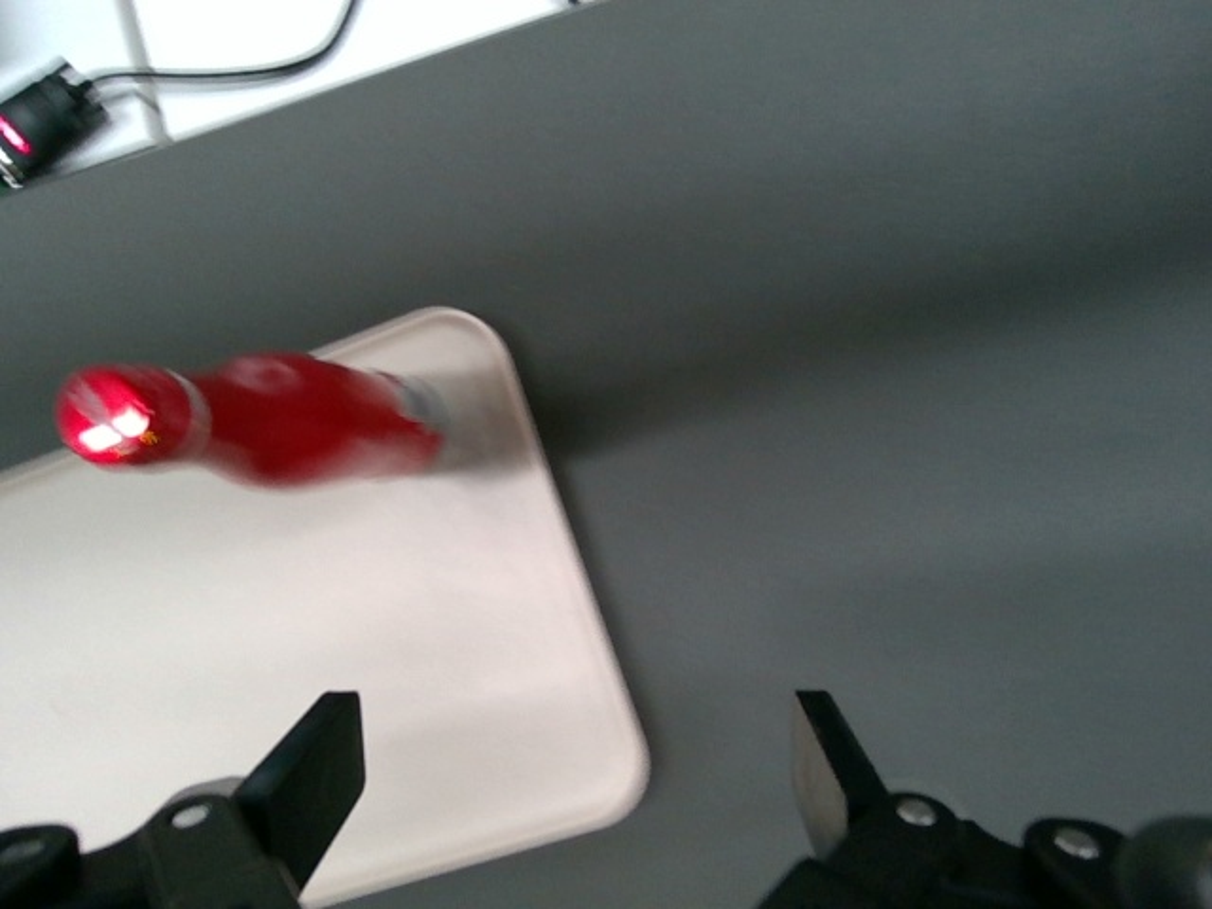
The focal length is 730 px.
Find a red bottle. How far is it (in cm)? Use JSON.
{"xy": [271, 417], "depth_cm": 21.0}
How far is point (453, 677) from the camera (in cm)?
36.6
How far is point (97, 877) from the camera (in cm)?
9.3
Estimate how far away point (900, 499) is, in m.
0.340
